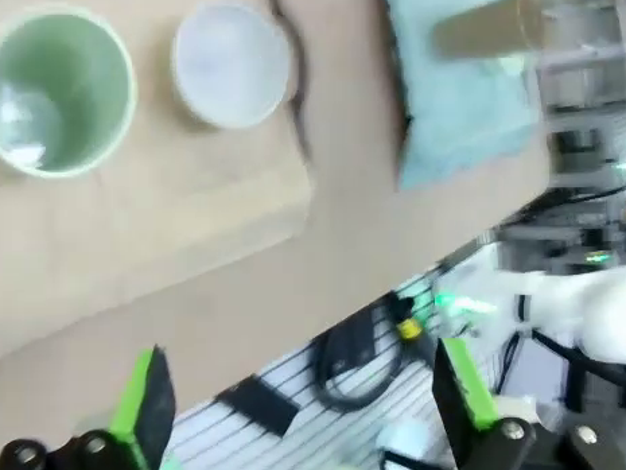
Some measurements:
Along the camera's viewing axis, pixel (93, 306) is 38.9 cm out.
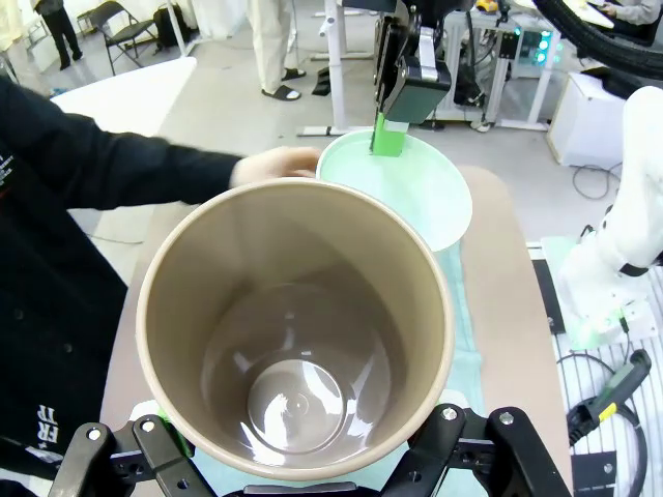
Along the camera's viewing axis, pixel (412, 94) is 20.6 cm out.
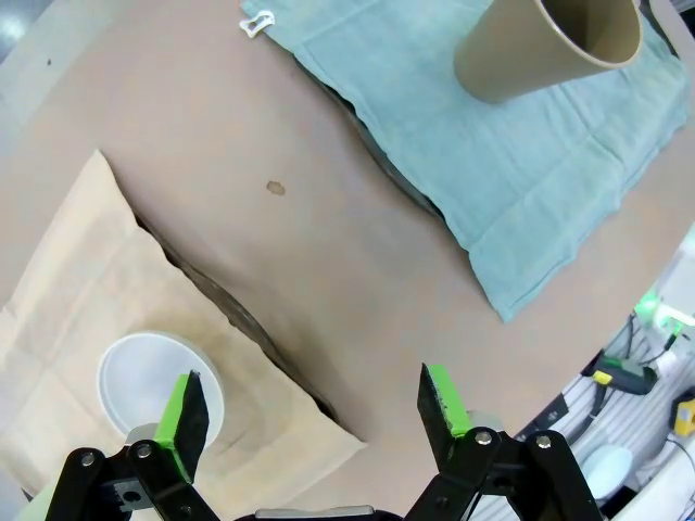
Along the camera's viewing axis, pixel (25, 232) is 30.5 cm out.
